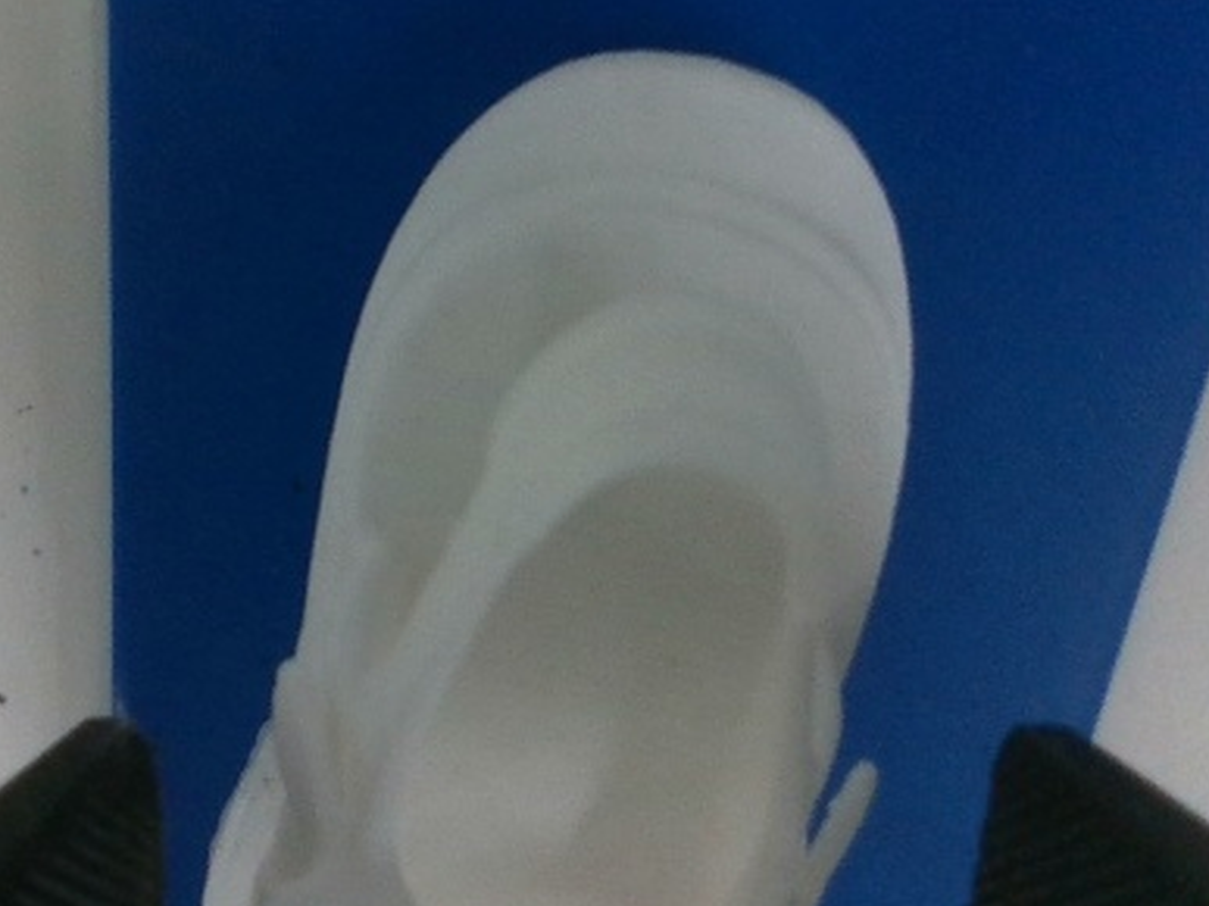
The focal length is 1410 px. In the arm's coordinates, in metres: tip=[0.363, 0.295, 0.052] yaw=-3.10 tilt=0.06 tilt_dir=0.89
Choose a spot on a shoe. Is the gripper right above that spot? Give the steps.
Shoe: pixel (582, 523)
Spot straight below the gripper: (552, 718)
Error right in the image ≈ 0.002 m
Error up in the image ≈ 0.019 m
Image right, in the arm's axes = (cos(yaw), sin(yaw)) = (cos(-3.10), sin(-3.10)) = (-0.999, -0.042)
Image up, in the arm's axes = (-sin(yaw), cos(yaw)) = (0.042, -0.999)
Move = error right × image right + error up × image up = 0.002 × (-0.999, -0.042) + 0.019 × (0.042, -0.999) = (-0.001, -0.019) m
New position = tip + move = (0.363, 0.295) + (-0.001, -0.019) = (0.362, 0.276) m
Length of the move = √((-0.001)² + (-0.019)²) = 0.019 m
Lined up (within 0.02 m)? 0.019 < 0.02, so yes
